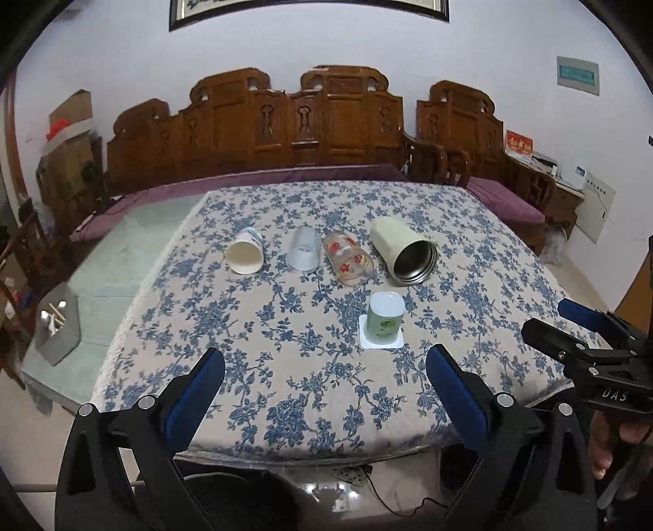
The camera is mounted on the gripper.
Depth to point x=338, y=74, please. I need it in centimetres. 111.9 centimetres
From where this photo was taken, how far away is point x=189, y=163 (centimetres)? 132.0 centimetres
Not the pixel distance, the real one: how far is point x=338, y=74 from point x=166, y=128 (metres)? 1.147 metres
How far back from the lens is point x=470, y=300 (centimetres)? 40.2 centimetres
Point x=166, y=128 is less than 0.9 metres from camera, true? no
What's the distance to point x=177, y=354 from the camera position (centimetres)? 31.7 centimetres
